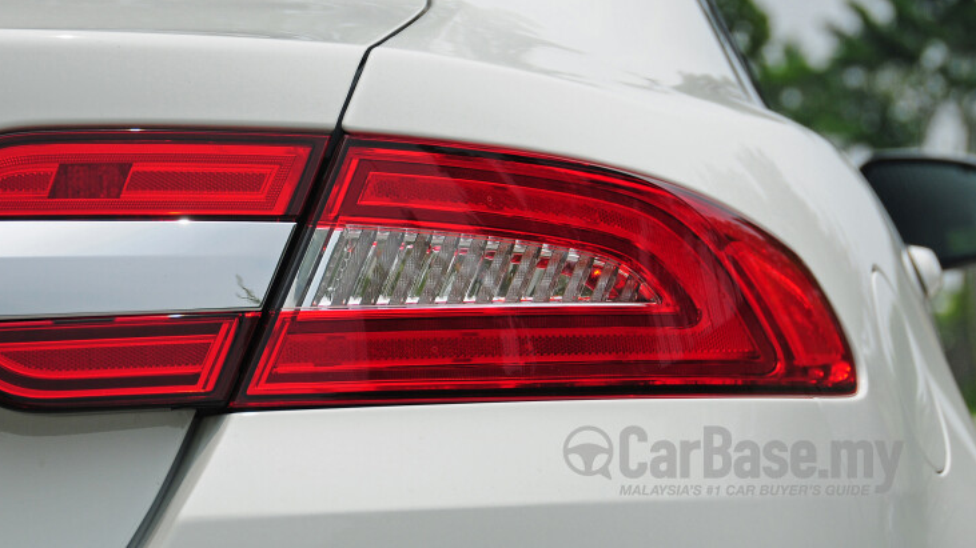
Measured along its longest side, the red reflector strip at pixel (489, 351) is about 1.1 feet.
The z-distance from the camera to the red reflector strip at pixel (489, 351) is 4.2 feet.
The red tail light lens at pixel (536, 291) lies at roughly 4.2 feet from the camera.
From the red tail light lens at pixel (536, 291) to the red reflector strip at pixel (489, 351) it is 0.2 feet.
